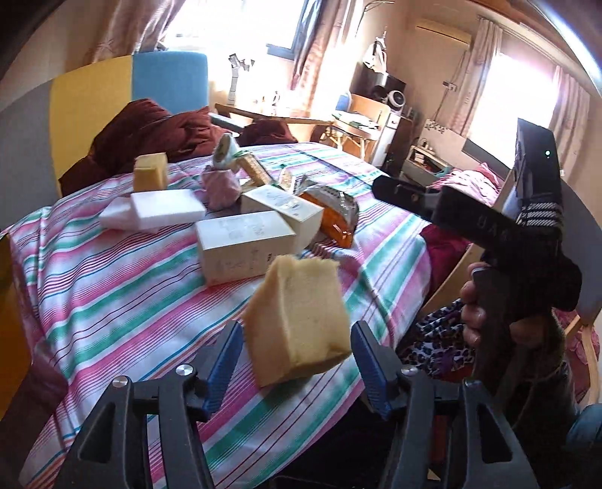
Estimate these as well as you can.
How far is it from the surface at 237,252 over to the surface at 287,374? Answer in centimetres. Return JSON.
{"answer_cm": 12.6}

Straight-line distance, the surface at 206,274 to the surface at 367,215? Answer in centimetres. Return JSON.
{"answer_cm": 32.2}

In this image, which is closer: the surface at 367,215 or the surface at 450,161? Return JSON.
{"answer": "surface at 367,215"}

